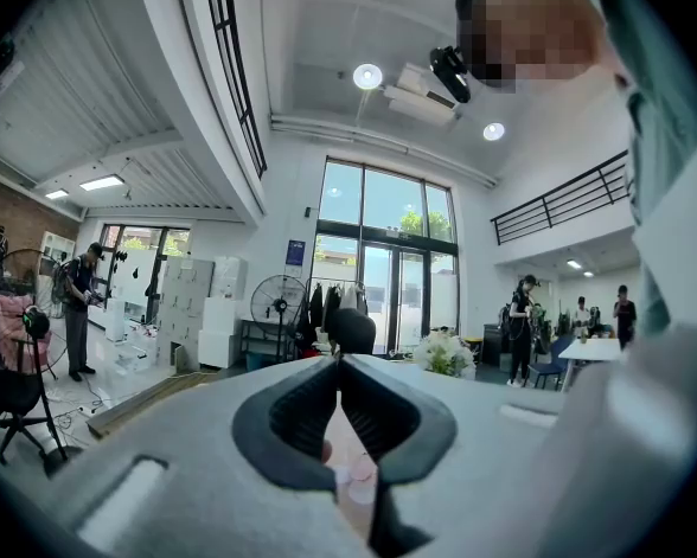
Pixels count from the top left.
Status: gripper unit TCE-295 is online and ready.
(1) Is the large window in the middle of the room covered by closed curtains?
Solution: No, the large window is uncovered and shows the outdoors.
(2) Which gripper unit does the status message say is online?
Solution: The status message says unit TCE-295 is online.
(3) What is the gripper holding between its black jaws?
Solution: The gripper does not appear to be holding any object.
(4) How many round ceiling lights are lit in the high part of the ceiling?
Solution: Two round lights
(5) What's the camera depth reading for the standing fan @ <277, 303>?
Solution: roughly 2.20 meters
